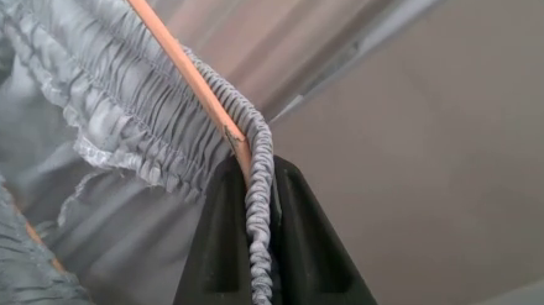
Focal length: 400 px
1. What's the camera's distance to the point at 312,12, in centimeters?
144.5 centimeters
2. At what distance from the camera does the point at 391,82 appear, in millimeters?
1219 millimeters
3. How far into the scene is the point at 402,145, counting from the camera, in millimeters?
1185 millimeters
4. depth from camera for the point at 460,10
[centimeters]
119.4 centimeters
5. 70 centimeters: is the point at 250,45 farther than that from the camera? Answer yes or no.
yes
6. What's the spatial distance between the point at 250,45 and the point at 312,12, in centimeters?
24.0 centimeters
